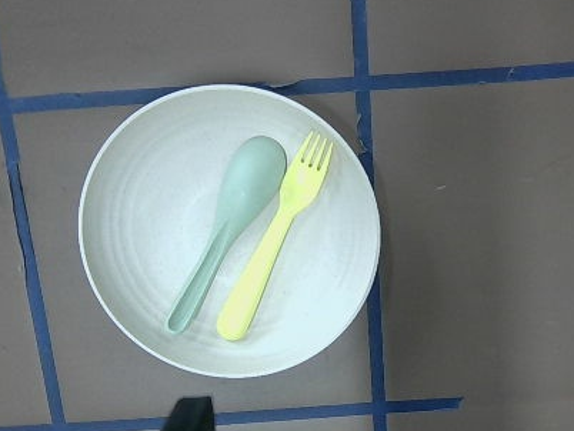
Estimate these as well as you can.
Operator: Tell me the distance from the viewpoint to the point at 44,6. Give it in millimetres. Digits only.
Robot: 459
Operator: Report the depth value at the point at 97,90. Give it in millimetres. Digits only.
Robot: 468
Operator: Need depth of the point at 187,136 from the camera. Give it in millimetres. Digits only.
Robot: 465
Operator: What's the z-distance of the point at 420,236 from the camera (millimetres)? Digits only.
Robot: 467
